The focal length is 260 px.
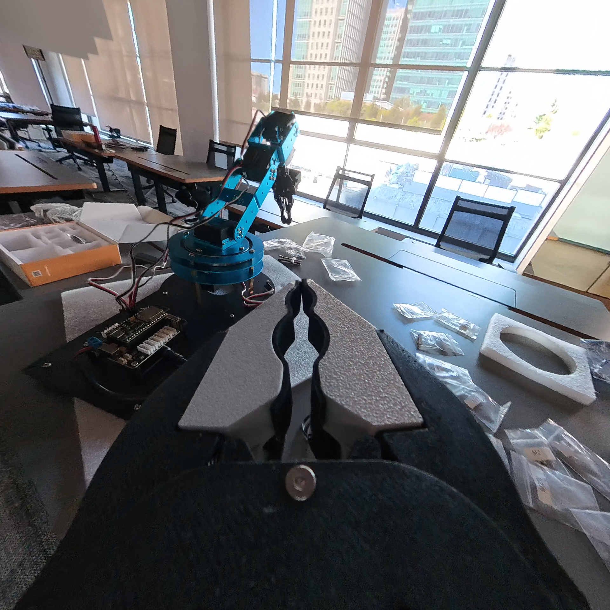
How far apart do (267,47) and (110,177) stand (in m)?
3.425

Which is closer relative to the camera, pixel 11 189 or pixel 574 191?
pixel 11 189

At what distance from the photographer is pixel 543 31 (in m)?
2.217

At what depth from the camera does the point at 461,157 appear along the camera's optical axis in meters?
2.878

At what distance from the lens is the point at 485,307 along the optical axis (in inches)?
18.10

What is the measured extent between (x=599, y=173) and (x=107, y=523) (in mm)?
3120

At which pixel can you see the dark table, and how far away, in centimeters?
[429,280], 52.4 centimeters

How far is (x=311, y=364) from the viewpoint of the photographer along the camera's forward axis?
0.288m

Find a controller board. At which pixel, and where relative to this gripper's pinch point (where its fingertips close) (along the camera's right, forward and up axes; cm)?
(138, 336), offset (-15.6, 8.9, -4.3)

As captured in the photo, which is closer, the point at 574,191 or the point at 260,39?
the point at 574,191

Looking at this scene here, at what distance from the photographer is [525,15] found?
7.323ft

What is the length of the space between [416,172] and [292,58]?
2287mm

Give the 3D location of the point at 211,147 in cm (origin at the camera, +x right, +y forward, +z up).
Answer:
(-108.7, 297.3, 183.2)

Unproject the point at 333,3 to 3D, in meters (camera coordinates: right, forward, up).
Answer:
(0.333, 2.963, 3.493)

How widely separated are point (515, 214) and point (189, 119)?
17.235ft

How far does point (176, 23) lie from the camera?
3.947 metres

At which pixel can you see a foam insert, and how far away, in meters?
[56, 251], 0.951 meters

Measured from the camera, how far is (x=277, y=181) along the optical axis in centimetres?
46.4

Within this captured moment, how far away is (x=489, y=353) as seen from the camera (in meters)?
0.343

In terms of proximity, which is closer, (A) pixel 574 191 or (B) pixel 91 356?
(B) pixel 91 356
